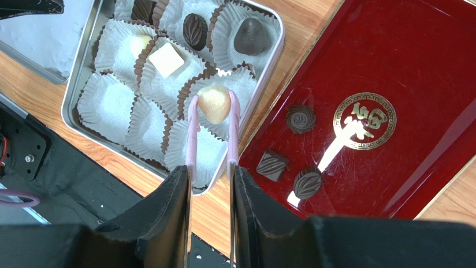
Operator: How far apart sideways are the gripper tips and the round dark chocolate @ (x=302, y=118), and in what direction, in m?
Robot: 0.090 m to the right
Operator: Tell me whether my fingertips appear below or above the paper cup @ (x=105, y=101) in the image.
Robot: below
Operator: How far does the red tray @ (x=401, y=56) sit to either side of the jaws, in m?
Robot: 0.176 m to the right
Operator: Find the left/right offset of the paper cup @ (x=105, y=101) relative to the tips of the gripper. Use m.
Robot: 0.124 m to the left
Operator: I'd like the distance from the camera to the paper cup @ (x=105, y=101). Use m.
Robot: ~0.341 m
